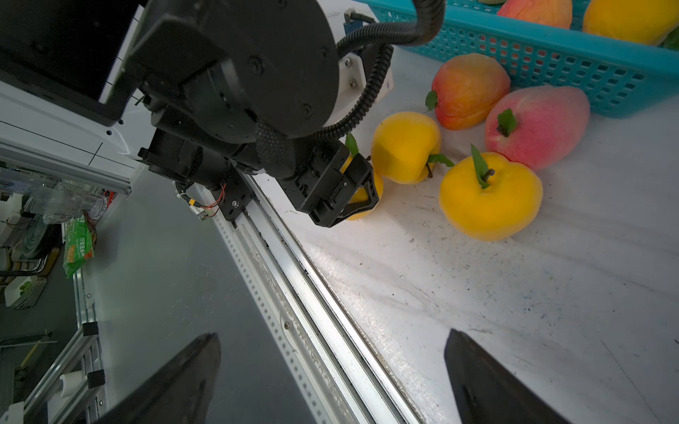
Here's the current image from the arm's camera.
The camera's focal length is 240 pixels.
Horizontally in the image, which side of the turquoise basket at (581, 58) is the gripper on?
Left
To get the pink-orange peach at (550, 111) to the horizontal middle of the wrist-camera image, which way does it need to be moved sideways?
Left
